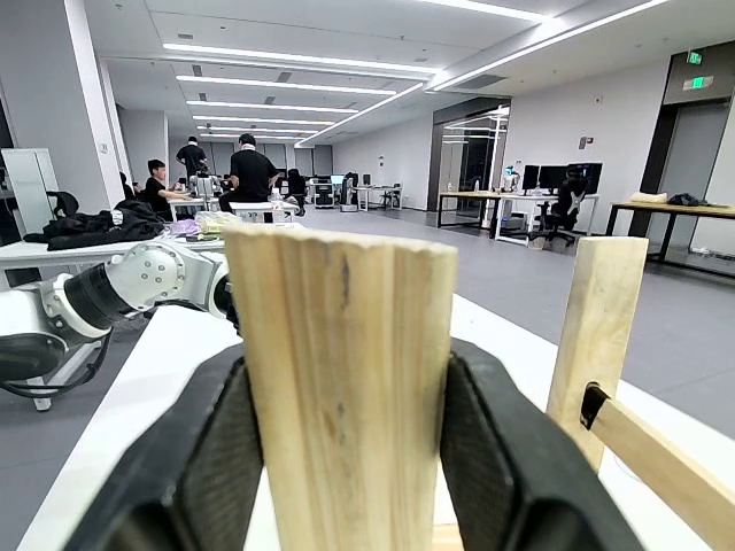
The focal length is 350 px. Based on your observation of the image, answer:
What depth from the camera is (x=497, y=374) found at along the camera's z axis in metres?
0.072

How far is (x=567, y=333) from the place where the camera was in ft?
0.744

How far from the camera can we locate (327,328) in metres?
0.068

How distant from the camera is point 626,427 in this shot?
202 mm

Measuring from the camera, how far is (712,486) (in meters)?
0.160

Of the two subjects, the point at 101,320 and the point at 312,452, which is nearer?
the point at 312,452

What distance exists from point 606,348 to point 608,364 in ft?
0.037

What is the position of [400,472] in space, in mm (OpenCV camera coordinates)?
(9, 38, 80)

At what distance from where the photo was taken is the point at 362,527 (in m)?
0.084

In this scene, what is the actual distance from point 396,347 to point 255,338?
2.9 cm

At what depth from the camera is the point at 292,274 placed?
0.065 metres

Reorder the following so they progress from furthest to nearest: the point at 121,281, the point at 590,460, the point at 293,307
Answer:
the point at 121,281, the point at 590,460, the point at 293,307

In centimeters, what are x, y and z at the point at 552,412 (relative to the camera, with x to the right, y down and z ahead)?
(13.1, 7.2, 23.9)

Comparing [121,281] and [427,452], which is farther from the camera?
[121,281]

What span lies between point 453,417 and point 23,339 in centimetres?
38.3

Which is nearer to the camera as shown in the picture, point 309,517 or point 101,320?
point 309,517

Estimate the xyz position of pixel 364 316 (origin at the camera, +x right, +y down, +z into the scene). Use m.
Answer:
(0.001, 0.002, 0.067)

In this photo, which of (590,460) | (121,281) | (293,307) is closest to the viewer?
(293,307)

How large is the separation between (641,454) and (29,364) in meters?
0.463

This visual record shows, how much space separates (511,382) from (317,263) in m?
0.045

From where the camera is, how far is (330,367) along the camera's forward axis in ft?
0.232

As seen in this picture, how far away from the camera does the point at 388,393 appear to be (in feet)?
0.239
